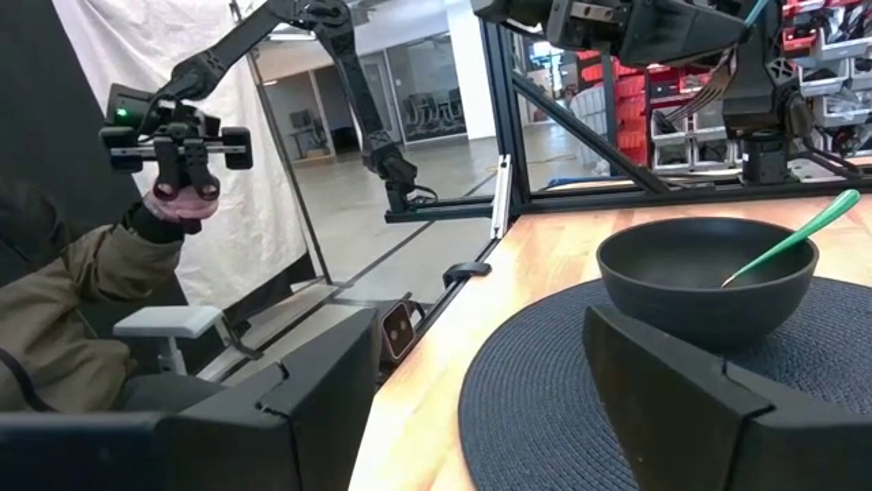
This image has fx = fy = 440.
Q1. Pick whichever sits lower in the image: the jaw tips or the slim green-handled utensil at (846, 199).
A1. the jaw tips

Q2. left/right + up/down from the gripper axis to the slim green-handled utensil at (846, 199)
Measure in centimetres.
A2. right by 28.0 cm; down by 2.1 cm

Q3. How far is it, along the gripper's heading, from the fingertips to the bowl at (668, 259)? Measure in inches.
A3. 11.4 in

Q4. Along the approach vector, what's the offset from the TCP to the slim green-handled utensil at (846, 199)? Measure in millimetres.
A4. 208 mm

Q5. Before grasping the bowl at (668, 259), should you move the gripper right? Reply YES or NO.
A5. YES

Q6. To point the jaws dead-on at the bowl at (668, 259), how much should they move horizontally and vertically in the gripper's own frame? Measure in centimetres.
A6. right by 20.7 cm; down by 9.9 cm

